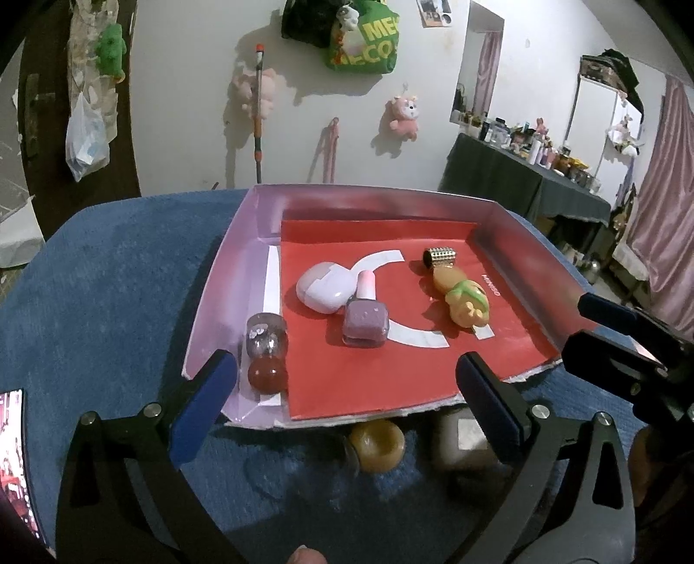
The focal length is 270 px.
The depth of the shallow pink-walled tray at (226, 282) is 18 cm.
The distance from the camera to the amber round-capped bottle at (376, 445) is 13 cm.
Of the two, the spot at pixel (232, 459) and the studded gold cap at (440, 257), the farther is the studded gold cap at (440, 257).
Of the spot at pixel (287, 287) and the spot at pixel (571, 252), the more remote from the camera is the spot at pixel (571, 252).
